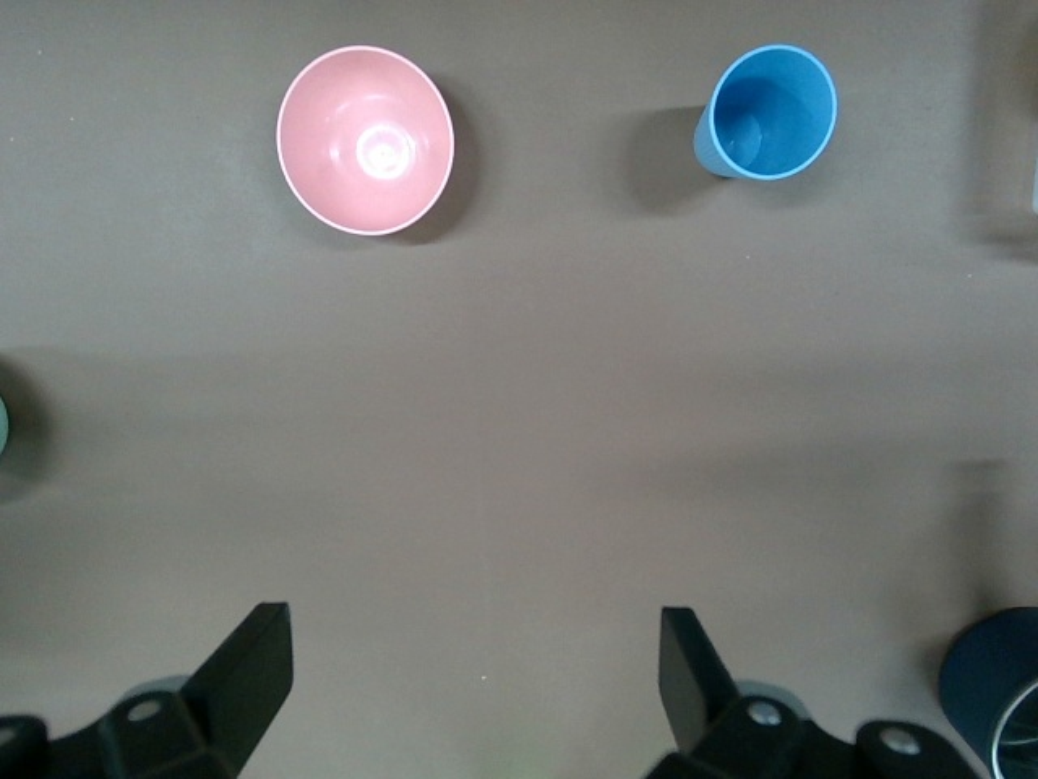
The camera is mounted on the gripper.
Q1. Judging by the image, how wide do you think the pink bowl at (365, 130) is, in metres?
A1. 0.134 metres

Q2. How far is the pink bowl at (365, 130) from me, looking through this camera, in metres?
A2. 0.508 metres

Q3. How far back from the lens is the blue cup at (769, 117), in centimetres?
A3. 48.4 centimetres

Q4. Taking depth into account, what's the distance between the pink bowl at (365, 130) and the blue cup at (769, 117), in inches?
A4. 12.6 inches

